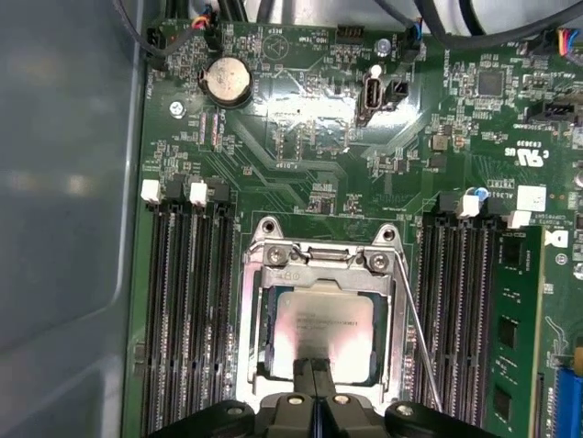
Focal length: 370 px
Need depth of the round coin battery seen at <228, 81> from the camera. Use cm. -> 16.7
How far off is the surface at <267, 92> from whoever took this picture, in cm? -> 17.3
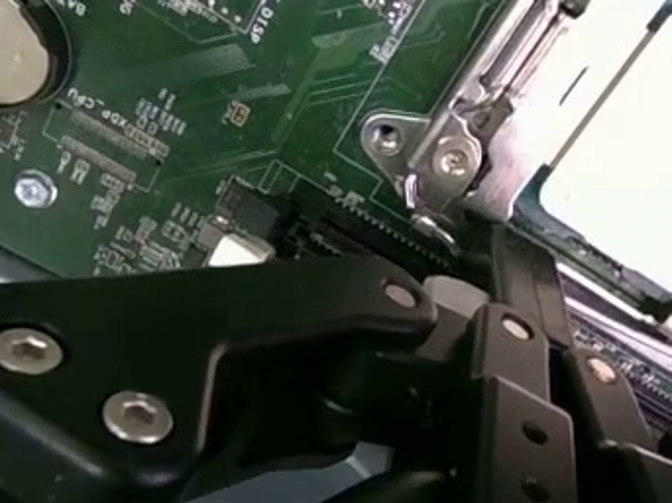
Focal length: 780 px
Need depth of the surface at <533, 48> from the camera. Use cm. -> 13.5
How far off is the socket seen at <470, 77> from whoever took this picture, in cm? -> 13.9
